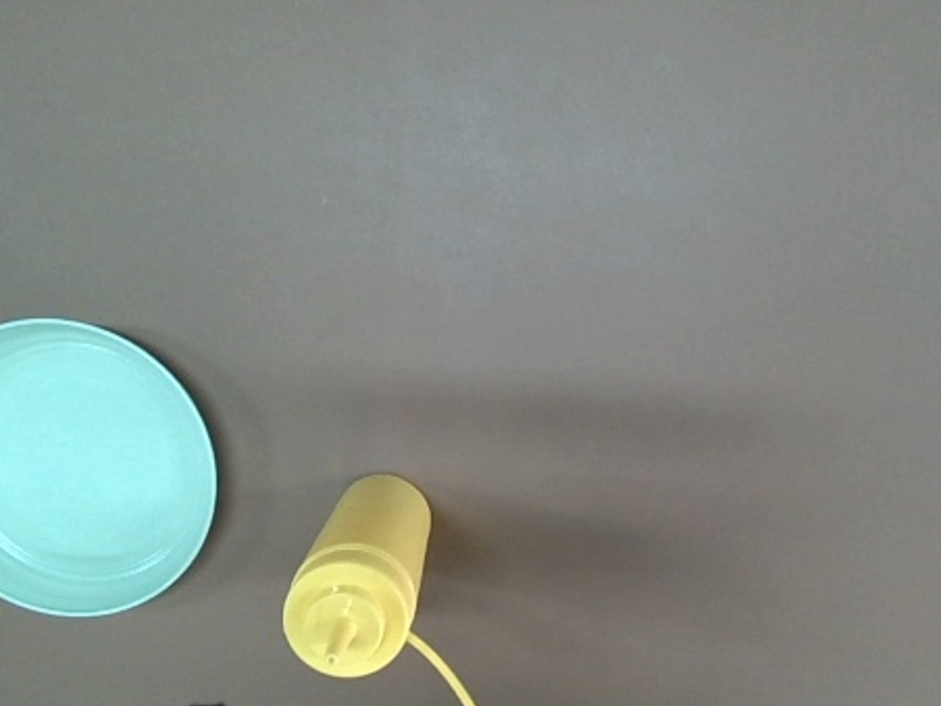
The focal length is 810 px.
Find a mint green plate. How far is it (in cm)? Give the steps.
Location: (61, 471)
Edge pixels: (61, 321), (61, 613)
Size in the image = 613 - 321 = 292 px
Actual size: about 19.8 cm
Distance from the camera = focal length * actual size / size in the image = 810 * 19.8 / 292 = 54.9 cm
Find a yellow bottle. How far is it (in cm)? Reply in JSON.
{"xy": [348, 609], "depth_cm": 38.1}
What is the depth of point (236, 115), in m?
0.50
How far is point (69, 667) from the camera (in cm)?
57.5
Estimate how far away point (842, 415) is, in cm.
54.2
